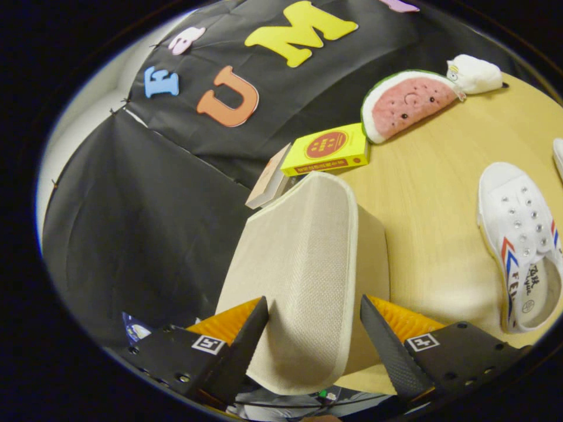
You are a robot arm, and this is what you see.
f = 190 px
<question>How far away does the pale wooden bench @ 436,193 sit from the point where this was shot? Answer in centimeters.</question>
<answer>22.5cm.</answer>
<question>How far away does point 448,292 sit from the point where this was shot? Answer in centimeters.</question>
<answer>13.2cm.</answer>
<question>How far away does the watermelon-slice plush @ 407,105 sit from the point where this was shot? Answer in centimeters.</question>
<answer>28.7cm.</answer>
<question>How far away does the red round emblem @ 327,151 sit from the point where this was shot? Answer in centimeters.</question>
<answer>49.1cm.</answer>
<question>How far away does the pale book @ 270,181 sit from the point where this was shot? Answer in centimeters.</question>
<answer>62.7cm.</answer>
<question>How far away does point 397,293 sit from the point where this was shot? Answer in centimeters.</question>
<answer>19.6cm.</answer>
